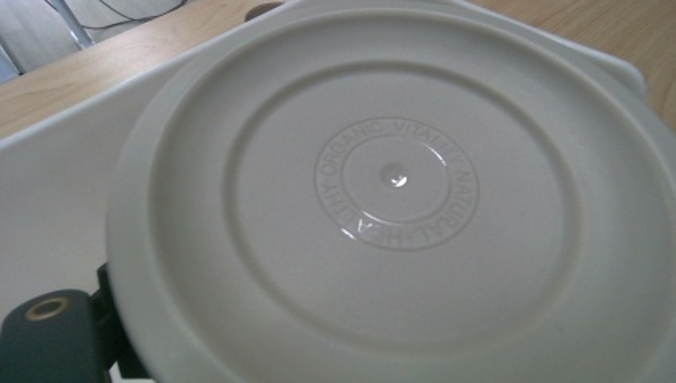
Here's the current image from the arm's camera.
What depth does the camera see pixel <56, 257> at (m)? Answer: 0.131m
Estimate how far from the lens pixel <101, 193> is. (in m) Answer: 0.130m
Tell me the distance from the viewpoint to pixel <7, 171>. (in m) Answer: 0.107m
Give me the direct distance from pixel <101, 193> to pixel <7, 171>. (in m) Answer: 0.027m
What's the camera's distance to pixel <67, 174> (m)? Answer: 0.119m
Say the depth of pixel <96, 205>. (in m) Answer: 0.131m
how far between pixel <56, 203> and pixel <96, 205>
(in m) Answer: 0.012m
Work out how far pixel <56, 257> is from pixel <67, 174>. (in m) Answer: 0.036m
